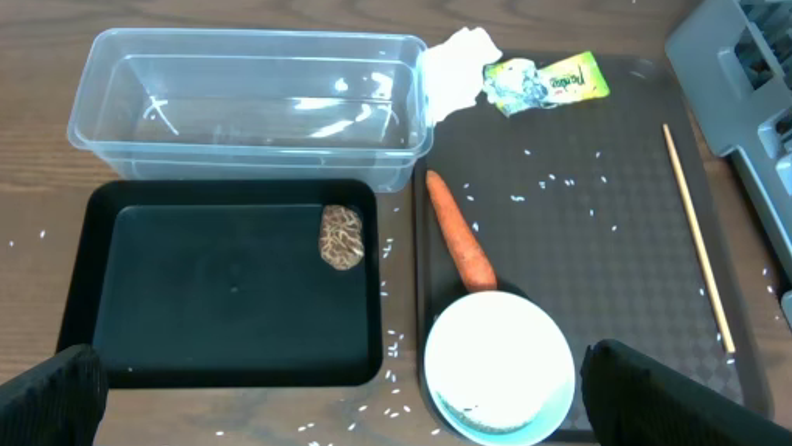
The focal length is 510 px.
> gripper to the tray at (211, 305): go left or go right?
Left.
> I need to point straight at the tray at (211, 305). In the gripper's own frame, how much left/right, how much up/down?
124 mm left, then 230 mm down.
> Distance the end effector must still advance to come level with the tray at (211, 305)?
302 mm.
